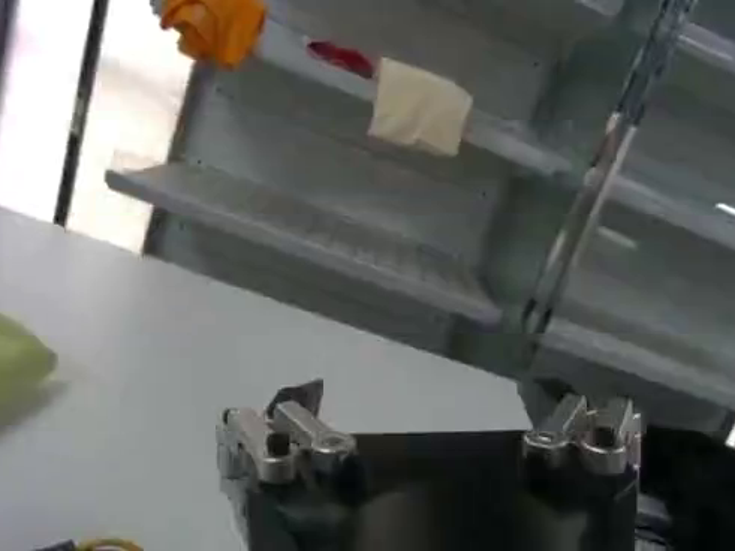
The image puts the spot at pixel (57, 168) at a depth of 172.3 centimetres.
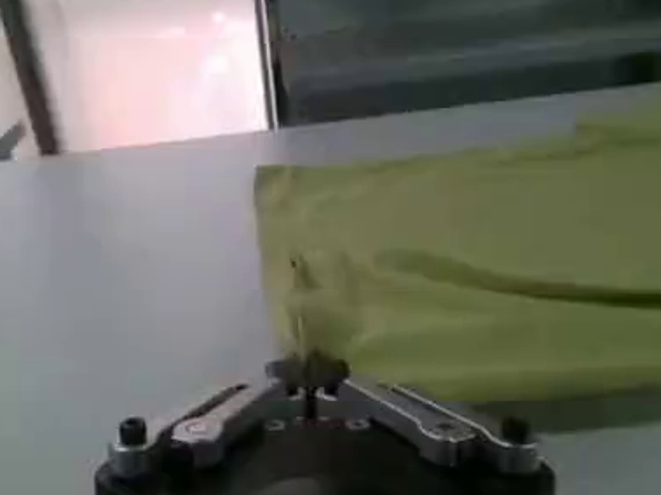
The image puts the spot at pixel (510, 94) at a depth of 154.6 centimetres.
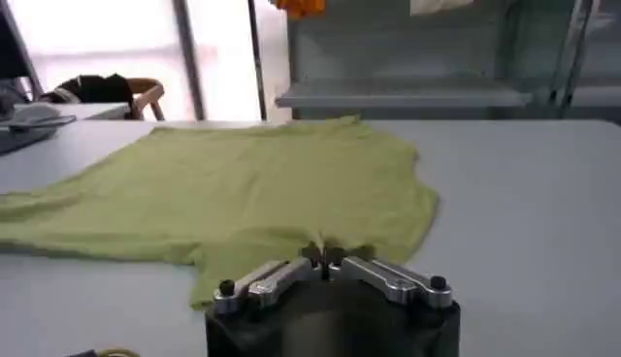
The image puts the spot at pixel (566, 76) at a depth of 95.2 centimetres.
